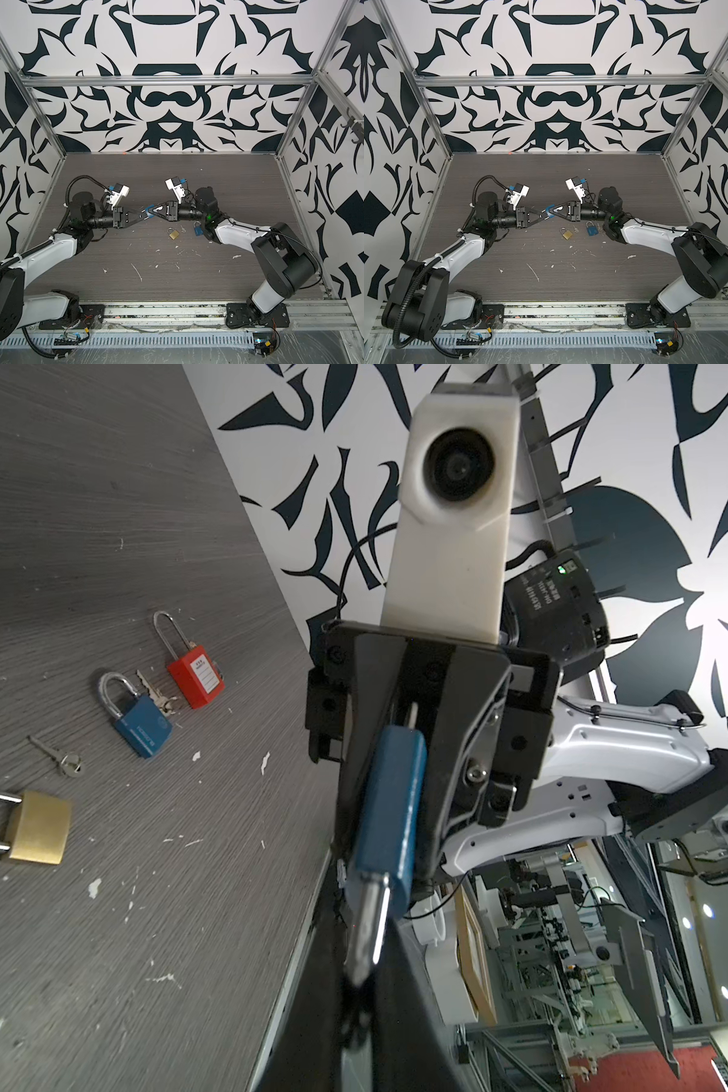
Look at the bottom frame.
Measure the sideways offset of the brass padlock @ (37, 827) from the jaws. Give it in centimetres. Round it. left: 17
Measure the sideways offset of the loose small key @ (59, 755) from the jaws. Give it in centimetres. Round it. left: 18
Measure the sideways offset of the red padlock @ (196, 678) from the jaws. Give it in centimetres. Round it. left: 14
